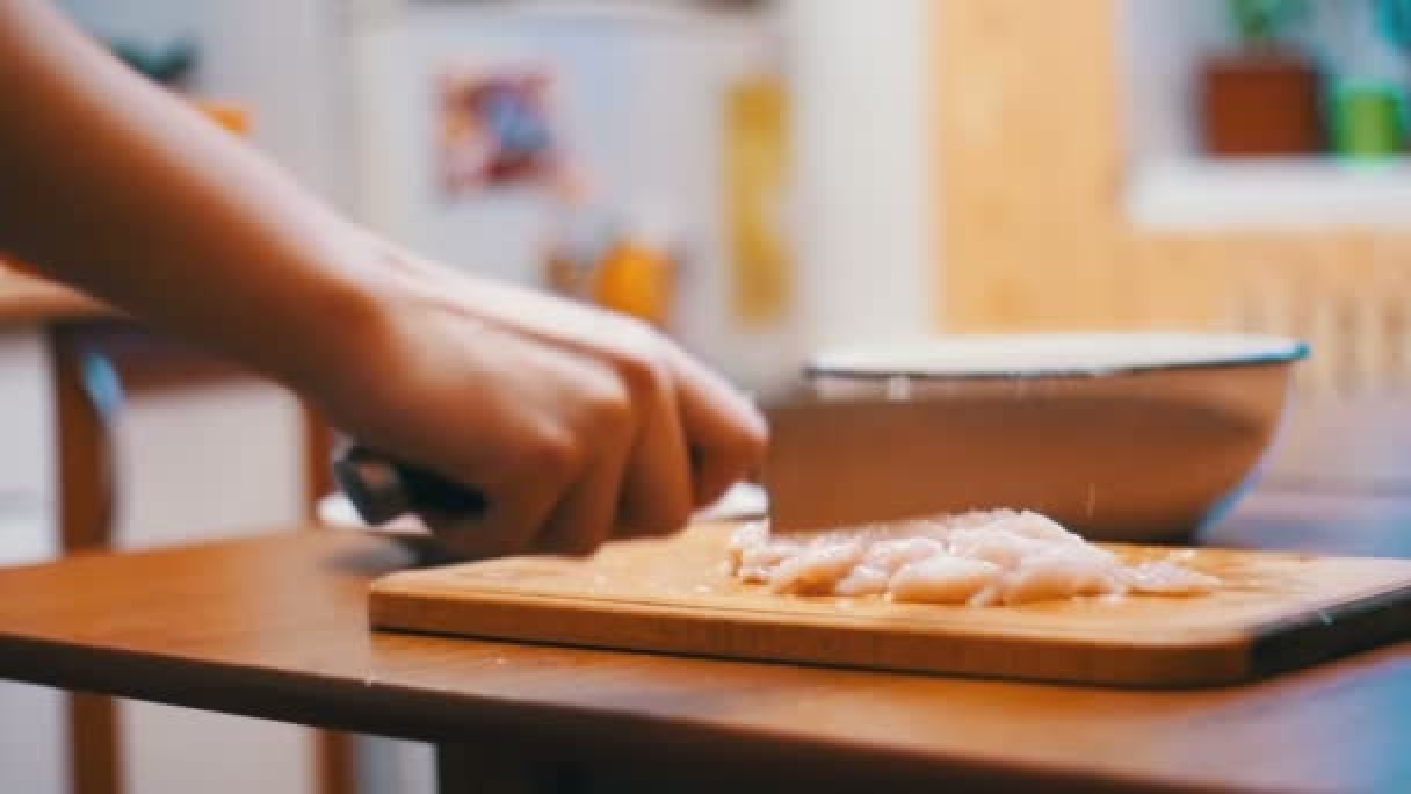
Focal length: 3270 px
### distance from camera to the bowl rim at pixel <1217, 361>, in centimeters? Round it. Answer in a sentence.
The z-distance from the camera to the bowl rim at pixel <1217, 361> is 147 cm.

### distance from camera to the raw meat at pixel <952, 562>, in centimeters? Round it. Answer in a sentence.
The z-distance from the camera to the raw meat at pixel <952, 562> is 124 cm.

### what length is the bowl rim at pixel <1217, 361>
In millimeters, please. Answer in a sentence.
The longest visible dimension of the bowl rim at pixel <1217, 361> is 234 mm.

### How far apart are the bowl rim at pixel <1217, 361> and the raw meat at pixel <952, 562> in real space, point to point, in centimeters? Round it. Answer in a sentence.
The bowl rim at pixel <1217, 361> and the raw meat at pixel <952, 562> sit about 28 cm from each other.

